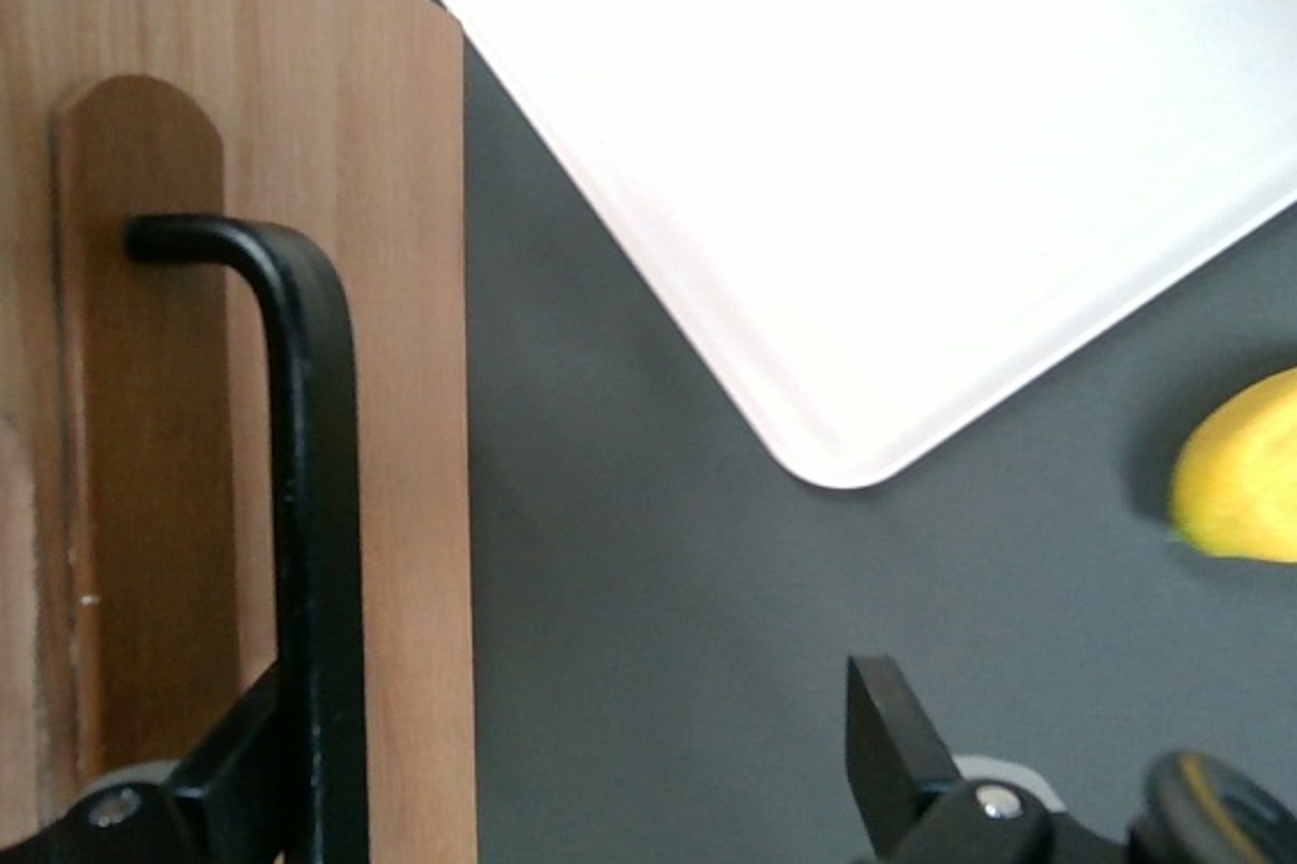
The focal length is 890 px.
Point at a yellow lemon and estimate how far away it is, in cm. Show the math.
Location: (1263, 487)
Edges: (1264, 381), (1264, 558)
Size in pixels = 558 - 381 = 177 px
Real size ~ 5.9 cm
Distance = focal length * real size / size in pixels = 890 * 5.9 / 177 = 29.7 cm
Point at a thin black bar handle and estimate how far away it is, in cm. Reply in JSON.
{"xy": [291, 275], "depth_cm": 12.3}
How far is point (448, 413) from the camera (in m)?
0.237
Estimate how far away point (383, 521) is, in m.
0.204
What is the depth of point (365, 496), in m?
0.196
